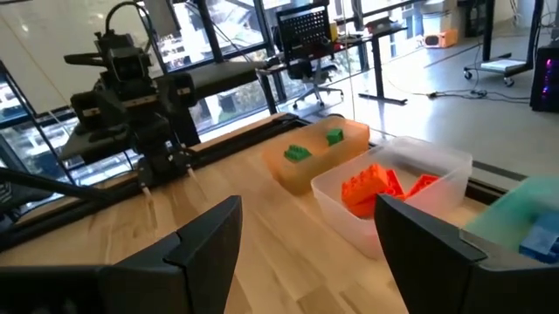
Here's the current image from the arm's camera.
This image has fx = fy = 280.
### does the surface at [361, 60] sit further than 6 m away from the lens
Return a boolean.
false

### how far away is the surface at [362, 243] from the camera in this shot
approx. 0.33 m

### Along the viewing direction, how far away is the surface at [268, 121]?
approx. 0.88 m

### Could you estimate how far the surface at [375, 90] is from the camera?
approx. 3.64 m

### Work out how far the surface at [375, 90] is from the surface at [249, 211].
approx. 3.51 m

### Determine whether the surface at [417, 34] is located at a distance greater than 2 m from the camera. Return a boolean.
true

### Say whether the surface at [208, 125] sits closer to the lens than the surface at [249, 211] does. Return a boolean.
false

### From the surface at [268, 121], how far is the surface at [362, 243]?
approx. 0.60 m

